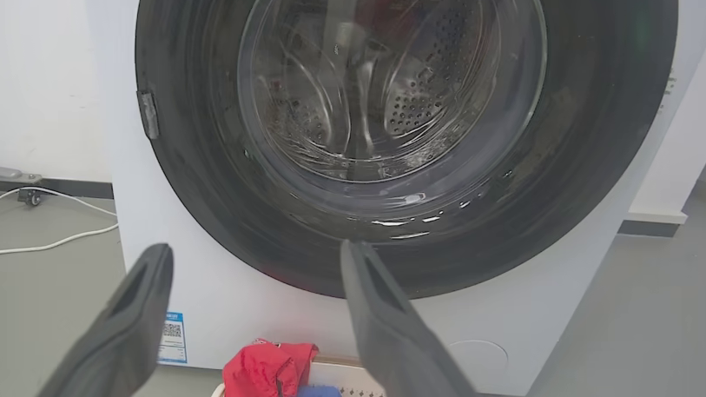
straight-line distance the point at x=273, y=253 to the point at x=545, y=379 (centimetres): 56.4
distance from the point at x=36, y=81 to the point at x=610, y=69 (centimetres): 115.3
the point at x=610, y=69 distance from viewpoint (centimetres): 42.7
